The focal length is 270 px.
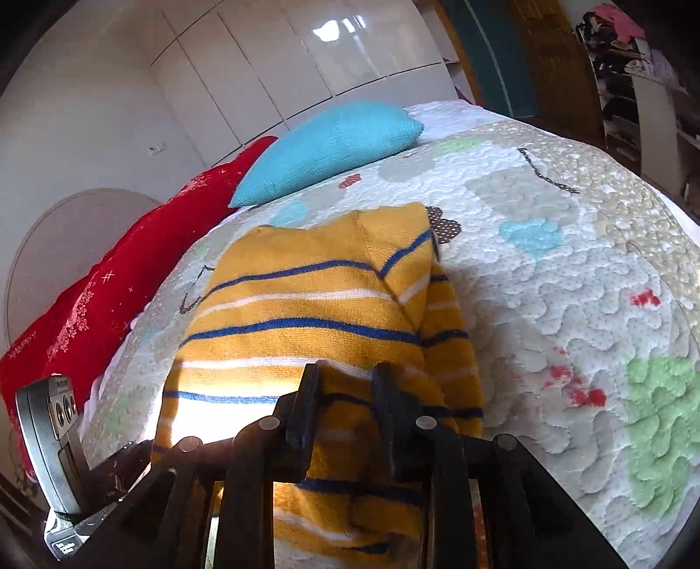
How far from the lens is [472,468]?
63mm

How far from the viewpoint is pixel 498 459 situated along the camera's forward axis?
5.8cm

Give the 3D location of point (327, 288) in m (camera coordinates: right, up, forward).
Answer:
(-0.010, 0.007, 0.146)

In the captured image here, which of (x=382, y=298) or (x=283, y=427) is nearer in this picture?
(x=283, y=427)

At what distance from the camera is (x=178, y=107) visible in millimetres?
1532

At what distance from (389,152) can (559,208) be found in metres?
0.348

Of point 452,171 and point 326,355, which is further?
point 452,171

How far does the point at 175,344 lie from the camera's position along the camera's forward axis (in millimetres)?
328

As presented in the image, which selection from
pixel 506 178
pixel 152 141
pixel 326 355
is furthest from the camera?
pixel 152 141

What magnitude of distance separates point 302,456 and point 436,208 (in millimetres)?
263

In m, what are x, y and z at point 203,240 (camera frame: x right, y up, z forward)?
(-0.379, 0.165, 0.636)

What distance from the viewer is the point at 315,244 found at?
177 mm

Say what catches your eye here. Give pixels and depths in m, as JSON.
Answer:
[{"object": "sweater", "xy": [306, 314], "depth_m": 0.139}]

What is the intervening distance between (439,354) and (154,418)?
0.994 feet

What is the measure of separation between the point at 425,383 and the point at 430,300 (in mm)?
53

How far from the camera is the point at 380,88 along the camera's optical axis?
56.89 inches

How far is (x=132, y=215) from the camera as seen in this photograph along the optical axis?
127.0cm

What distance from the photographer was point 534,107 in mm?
1782
